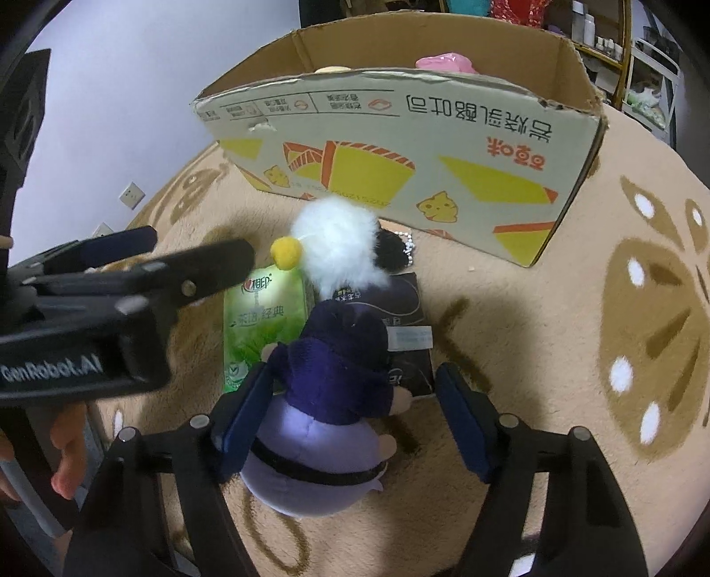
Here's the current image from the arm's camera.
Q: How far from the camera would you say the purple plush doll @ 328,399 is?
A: about 0.097 m
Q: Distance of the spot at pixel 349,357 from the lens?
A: about 0.105 m
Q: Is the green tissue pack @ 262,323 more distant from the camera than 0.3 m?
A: no
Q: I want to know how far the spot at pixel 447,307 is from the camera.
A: about 0.149 m
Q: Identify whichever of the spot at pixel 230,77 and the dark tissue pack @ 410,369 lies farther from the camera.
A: the spot at pixel 230,77
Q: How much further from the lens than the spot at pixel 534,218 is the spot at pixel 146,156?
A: about 0.631 m
